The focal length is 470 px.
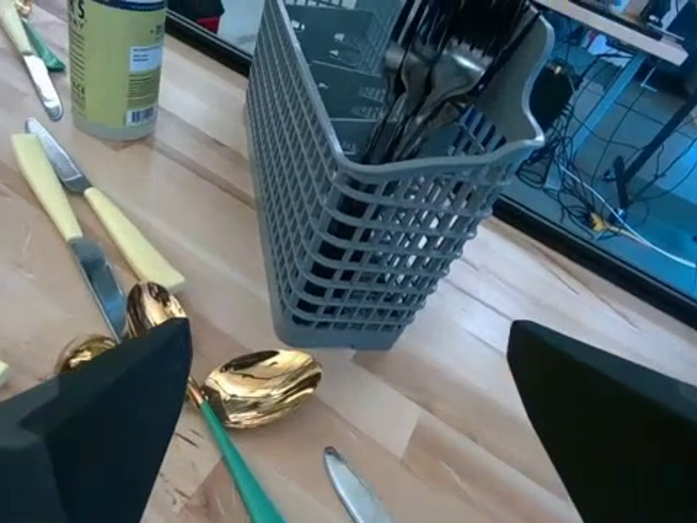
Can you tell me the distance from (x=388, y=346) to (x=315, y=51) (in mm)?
266

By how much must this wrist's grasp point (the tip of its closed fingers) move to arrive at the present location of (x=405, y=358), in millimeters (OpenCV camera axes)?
(36, 46, 209)

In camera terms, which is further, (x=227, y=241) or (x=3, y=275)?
(x=227, y=241)

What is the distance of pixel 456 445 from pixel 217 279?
18.0 cm

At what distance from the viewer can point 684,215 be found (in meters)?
2.517

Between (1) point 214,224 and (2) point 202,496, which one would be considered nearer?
(2) point 202,496

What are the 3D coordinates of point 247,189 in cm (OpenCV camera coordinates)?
(-8.5, -6.1, 39.2)

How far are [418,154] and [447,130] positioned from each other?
0.020m

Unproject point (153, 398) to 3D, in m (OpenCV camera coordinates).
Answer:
(-0.035, 0.025, 0.082)

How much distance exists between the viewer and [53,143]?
34.2cm

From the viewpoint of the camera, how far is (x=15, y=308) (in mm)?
242

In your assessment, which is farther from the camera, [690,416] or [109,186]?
[109,186]

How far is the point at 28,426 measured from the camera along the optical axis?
56 mm

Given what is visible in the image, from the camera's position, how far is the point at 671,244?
2.389 m

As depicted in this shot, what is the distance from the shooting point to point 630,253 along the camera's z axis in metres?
2.215

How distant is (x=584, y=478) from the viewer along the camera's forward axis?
0.284ft

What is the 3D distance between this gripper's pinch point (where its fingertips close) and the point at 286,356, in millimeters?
153

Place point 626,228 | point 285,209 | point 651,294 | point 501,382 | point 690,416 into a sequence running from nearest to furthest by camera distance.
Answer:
point 690,416, point 285,209, point 501,382, point 651,294, point 626,228

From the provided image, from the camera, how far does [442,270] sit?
271 millimetres

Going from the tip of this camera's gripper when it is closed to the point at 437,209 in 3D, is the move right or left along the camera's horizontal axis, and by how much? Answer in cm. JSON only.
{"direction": "right", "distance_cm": 4.1}

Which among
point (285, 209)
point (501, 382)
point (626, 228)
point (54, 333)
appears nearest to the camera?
point (54, 333)

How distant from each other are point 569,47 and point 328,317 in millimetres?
2540

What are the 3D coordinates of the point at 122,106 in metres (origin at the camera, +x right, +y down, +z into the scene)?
(-0.177, -0.121, 0.356)

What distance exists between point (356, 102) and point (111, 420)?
0.318 metres

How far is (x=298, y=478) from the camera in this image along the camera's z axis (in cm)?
23.5

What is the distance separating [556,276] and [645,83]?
8.912 ft

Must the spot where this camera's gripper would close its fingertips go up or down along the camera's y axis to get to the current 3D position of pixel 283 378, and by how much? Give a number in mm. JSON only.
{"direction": "down", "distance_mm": 44}
